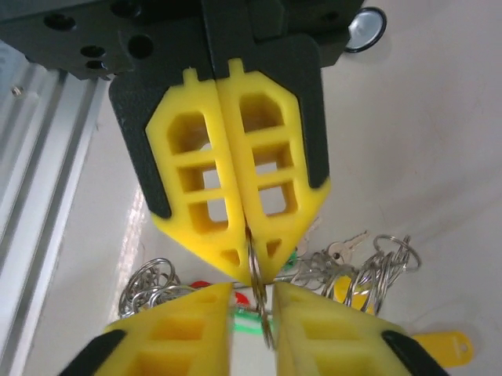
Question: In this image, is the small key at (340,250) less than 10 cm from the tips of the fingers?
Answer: no

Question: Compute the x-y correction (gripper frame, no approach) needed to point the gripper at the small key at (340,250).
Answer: right: 6.8 cm, then down: 7.8 cm

